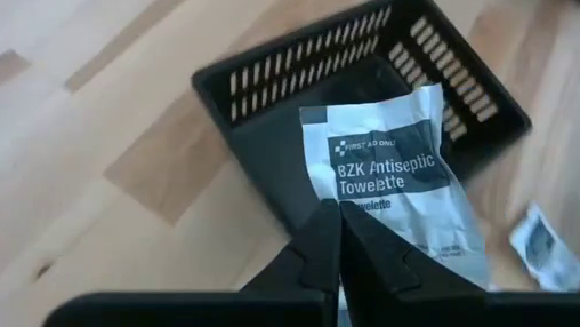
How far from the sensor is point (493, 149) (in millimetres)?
201

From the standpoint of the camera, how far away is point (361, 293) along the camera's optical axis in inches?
3.07

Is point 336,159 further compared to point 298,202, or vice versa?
point 298,202

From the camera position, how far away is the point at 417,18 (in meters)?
0.23

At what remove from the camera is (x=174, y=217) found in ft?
0.65

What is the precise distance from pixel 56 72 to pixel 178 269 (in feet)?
0.43

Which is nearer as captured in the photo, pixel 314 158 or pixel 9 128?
pixel 314 158

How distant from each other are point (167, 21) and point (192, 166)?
0.10 m

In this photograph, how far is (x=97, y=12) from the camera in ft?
0.75

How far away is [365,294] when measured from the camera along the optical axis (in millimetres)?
75

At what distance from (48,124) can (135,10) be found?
8.9 centimetres

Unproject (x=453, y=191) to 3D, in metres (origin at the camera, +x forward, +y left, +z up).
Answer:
(0.130, -0.059, -0.010)

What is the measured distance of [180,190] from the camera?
20.5 centimetres

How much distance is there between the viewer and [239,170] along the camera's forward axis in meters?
0.22

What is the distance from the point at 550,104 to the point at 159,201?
308 mm

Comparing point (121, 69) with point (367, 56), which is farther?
point (367, 56)

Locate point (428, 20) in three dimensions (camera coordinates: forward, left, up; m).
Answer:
(0.224, -0.087, 0.090)

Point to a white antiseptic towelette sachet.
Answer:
(394, 177)
